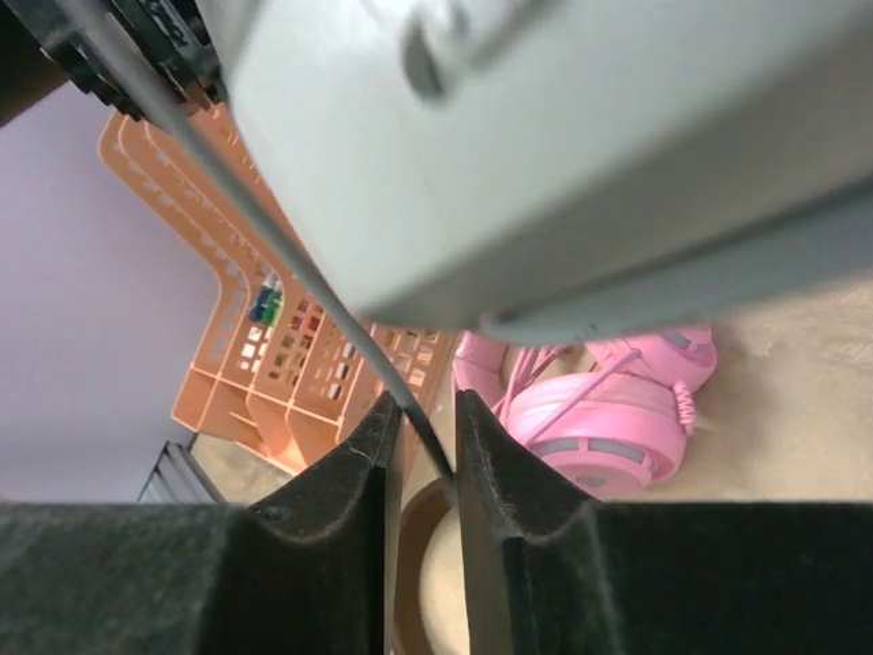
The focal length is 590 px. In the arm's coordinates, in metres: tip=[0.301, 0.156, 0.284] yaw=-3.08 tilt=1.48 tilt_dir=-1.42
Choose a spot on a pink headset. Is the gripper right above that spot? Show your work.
Pink headset: at (603, 422)
Going straight down, the gripper lands at: (767, 555)
Gap right in the image ≈ -0.038 m
Gap up in the image ≈ 0.059 m
Image right, in the arm's axes = (cos(yaw), sin(yaw)) = (cos(-3.08), sin(-3.08)) = (-0.998, -0.062)
Image up, in the arm's axes = (-sin(yaw), cos(yaw)) = (0.062, -0.998)
Move = gap right × image right + gap up × image up = -0.038 × (-0.998, -0.062) + 0.059 × (0.062, -0.998) = (0.042, -0.057) m
New position = tip + move = (0.301, 0.156) + (0.042, -0.057) = (0.343, 0.099) m
Length of the move = √(0.042² + (-0.057)²) = 0.071 m
Lined up (within 0.02 m)? 0.071 ≥ 0.02, so no
